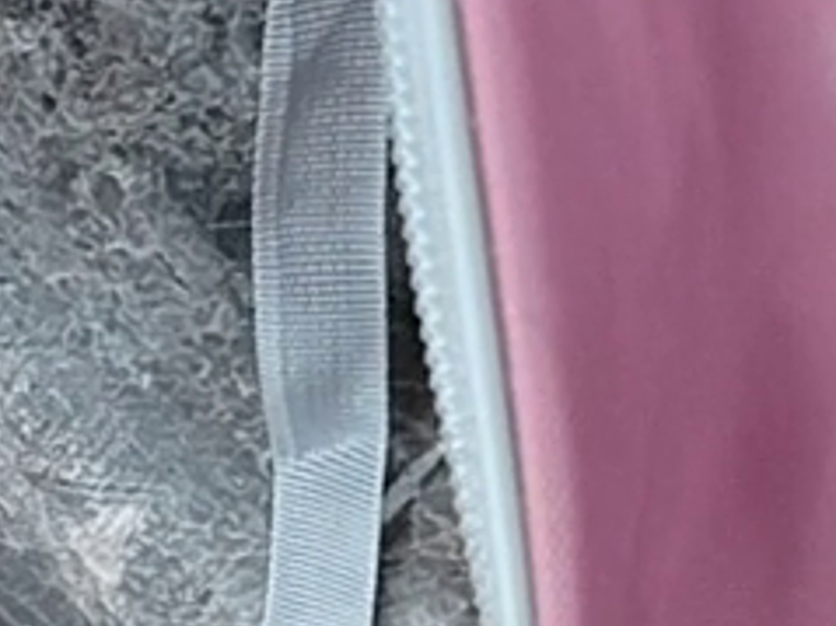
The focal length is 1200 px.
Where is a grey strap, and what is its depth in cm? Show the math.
Position in the image: (320, 145)
Opposite edges: (258, 294), (384, 299)
Size in pixels = √((384 − 258)² + (299 − 294)²) = 126 px
True size ≈ 2.0 cm
Depth = focal length × true size / size in pixels = 1200 × 2.0 / 126 = 19.0 cm
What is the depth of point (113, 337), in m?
0.187
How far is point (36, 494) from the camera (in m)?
0.185
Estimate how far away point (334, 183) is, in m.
0.188
